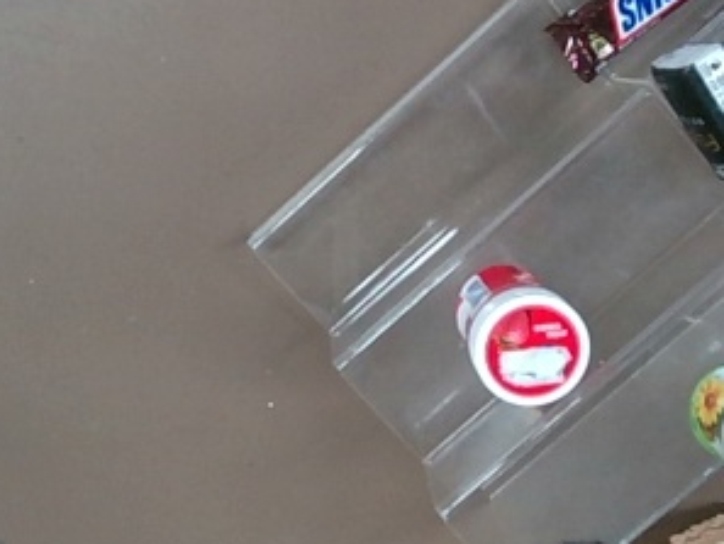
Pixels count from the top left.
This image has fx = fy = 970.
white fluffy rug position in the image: Not visible
the red-lidded cup vs point <483, 179> closest: red-lidded cup
